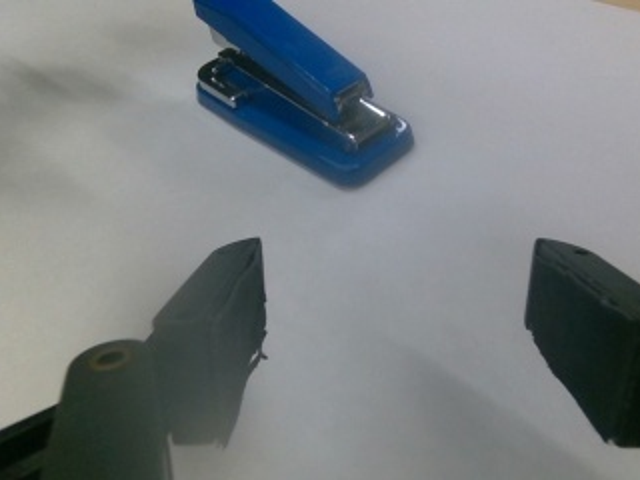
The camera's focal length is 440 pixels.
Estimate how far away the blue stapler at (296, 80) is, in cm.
21.6
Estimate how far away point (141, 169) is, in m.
0.22
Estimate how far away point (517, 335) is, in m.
0.15
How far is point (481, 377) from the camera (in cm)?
13.9
